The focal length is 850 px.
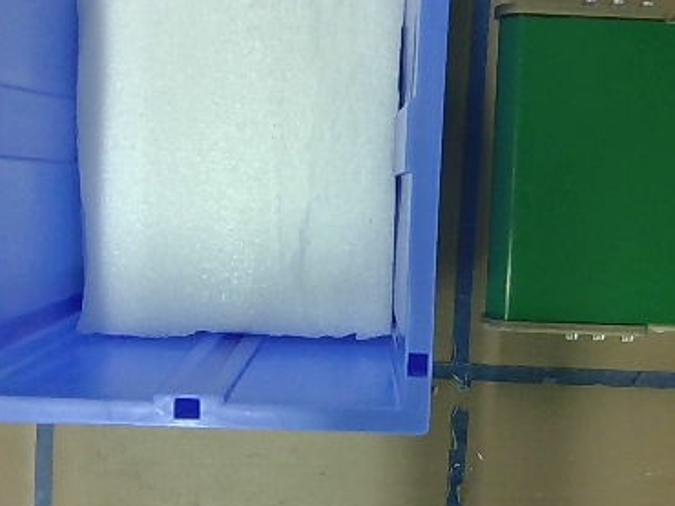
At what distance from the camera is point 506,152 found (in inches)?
16.22

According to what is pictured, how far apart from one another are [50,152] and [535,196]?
0.785 feet

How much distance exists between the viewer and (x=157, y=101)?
1.477 ft

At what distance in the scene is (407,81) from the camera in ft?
1.343

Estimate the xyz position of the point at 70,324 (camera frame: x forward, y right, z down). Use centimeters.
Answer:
(45.4, -13.9, 3.7)

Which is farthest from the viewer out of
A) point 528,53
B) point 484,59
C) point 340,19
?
point 484,59

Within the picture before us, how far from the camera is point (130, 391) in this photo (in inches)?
14.76

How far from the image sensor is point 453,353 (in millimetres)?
494

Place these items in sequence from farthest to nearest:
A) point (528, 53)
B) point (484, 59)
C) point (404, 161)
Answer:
point (484, 59)
point (528, 53)
point (404, 161)

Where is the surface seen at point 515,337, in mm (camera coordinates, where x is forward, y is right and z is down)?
(492, 104, 49)

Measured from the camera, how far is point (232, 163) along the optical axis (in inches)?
17.77

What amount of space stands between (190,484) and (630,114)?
1.060 ft

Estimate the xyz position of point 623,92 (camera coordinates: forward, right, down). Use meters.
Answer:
(0.404, 0.139, -0.078)

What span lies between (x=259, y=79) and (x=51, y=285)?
149 mm

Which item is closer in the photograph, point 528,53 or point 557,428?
point 528,53

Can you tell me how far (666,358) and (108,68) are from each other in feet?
1.162

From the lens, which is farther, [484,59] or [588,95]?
[484,59]

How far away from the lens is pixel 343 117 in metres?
0.448

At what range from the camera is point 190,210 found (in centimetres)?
45.3

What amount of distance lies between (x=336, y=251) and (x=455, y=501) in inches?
6.76

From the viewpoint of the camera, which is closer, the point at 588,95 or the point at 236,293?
the point at 588,95

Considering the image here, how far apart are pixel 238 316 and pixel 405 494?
15.1cm

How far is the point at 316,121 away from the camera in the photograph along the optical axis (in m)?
0.449
